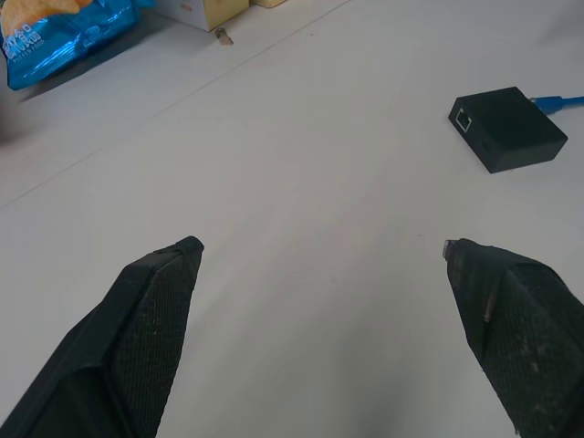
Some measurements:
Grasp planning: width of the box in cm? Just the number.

6.0

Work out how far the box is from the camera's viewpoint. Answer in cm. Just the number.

21.6

